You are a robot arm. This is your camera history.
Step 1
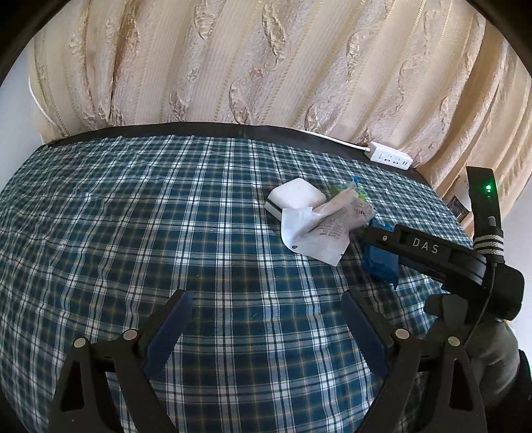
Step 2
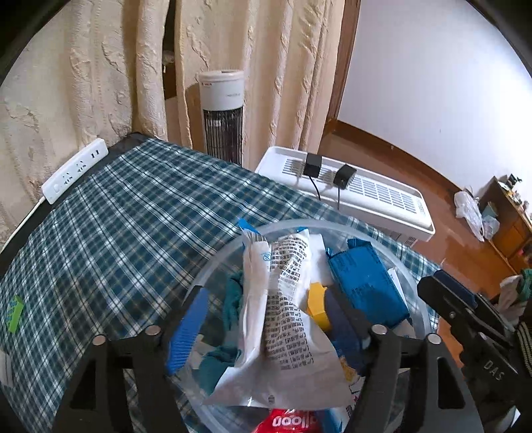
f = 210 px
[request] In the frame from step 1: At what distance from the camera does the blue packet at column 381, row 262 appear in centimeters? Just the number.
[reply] 19.3
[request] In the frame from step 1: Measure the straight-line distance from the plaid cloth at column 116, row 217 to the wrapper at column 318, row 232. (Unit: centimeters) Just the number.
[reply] 22.0
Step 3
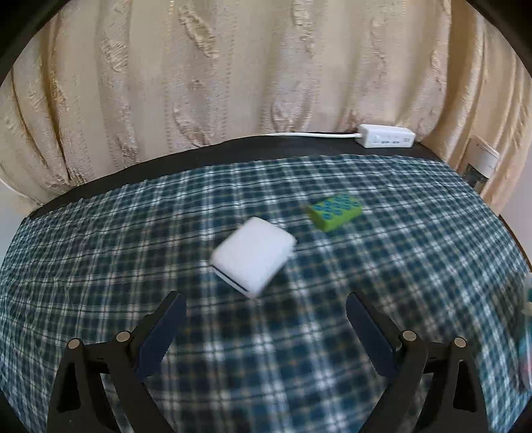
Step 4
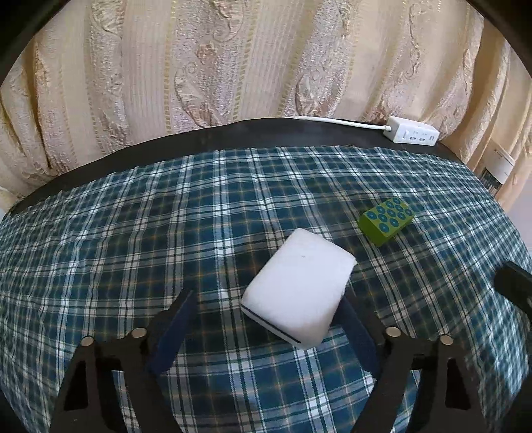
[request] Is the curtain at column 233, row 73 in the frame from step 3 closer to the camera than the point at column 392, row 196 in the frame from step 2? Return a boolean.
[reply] true
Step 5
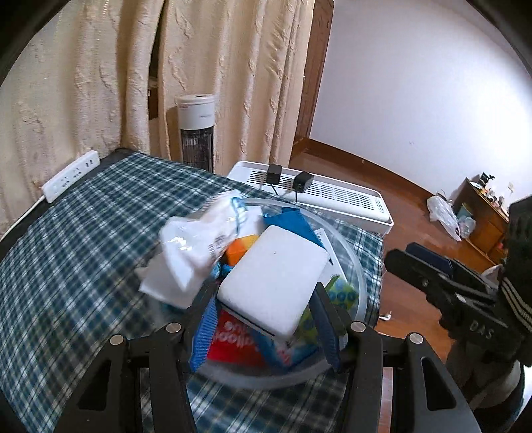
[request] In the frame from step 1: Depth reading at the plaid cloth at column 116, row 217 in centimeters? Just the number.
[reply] 18.4
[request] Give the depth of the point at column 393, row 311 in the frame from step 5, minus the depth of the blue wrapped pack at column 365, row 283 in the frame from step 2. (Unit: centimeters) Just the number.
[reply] 85.2
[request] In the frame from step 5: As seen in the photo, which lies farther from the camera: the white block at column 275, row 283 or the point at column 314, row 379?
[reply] point at column 314, row 379
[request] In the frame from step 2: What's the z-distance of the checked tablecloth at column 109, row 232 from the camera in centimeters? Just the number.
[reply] 21.5
